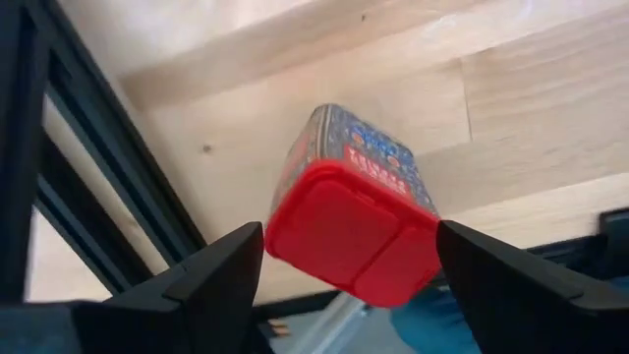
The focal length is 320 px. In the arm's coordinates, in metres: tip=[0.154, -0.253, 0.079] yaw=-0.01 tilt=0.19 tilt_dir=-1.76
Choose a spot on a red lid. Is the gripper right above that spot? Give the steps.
Red lid: pixel (349, 236)
Spot straight below the gripper: (346, 225)
Error right in the picture ≈ 0.001 m
Error up in the picture ≈ -0.005 m
Picture right, in the arm's axes = (cos(yaw), sin(yaw)) = (cos(-0.01), sin(-0.01)) = (1.000, -0.010)
Picture up, in the arm's axes = (-sin(yaw), cos(yaw)) = (0.010, 1.000)
Move = error right * picture right + error up * picture up = 0.001 * (1.000, -0.010) + (-0.005) * (0.010, 1.000) = (0.001, -0.005) m
Goal = tip + move = (0.154, -0.253) + (0.001, -0.005) = (0.155, -0.258) m
Distance to move = sqrt(0.001^2 + (-0.005)^2) = 0.005 m
Lined up (within 0.02 m)? 0.005 < 0.02, so yes
